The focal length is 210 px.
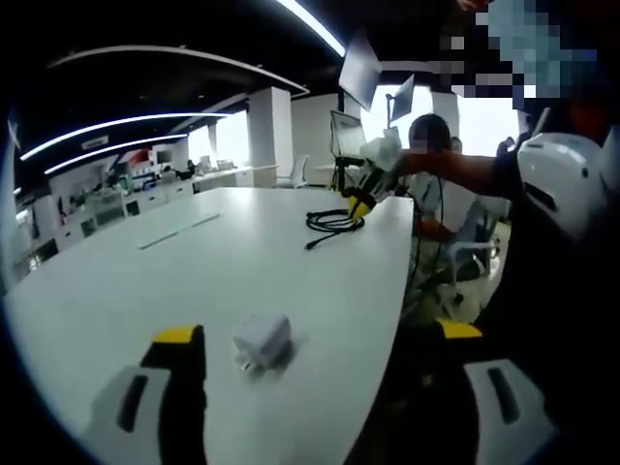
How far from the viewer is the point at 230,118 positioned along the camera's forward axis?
553.7 cm

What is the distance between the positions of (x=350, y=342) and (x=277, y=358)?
2.89 inches

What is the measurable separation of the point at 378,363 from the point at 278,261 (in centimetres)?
23.6

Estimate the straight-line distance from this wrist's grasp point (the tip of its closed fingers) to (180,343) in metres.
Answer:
0.082

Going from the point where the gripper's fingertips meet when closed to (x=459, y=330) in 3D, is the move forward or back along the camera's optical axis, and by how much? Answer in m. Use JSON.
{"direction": "back", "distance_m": 0.050}

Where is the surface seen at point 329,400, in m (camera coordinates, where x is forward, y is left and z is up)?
(0.123, -0.012, -0.135)

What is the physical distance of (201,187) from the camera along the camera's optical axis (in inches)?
129.42

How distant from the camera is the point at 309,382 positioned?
0.464 ft

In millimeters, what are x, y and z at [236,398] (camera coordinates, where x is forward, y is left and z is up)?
(120, 66, -140)

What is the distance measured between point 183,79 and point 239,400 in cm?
446.4

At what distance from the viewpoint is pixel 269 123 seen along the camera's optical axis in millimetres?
4023

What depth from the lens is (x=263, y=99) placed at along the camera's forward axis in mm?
3861

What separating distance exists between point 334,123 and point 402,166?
0.636 meters

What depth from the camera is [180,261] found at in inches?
13.53

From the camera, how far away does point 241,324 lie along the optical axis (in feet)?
0.680

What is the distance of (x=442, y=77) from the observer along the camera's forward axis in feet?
9.330

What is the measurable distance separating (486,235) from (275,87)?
4.906 metres

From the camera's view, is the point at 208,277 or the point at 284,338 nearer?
the point at 284,338

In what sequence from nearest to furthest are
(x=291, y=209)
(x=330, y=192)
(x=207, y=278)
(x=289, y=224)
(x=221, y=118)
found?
1. (x=207, y=278)
2. (x=289, y=224)
3. (x=291, y=209)
4. (x=330, y=192)
5. (x=221, y=118)

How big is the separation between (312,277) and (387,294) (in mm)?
110

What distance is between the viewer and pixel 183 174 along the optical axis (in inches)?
108.72

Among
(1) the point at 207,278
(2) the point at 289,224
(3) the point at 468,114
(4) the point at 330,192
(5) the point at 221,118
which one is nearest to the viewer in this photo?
(1) the point at 207,278

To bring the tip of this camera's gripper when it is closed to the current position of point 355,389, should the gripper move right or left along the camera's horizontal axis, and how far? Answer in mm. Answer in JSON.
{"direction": "right", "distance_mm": 36}

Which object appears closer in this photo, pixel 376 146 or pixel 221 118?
pixel 376 146

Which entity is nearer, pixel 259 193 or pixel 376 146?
pixel 376 146

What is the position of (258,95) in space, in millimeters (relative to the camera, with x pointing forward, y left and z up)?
(3892, 1334, 3214)

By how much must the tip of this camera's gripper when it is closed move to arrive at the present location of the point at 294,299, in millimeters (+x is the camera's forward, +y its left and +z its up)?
(125, 23, -35)
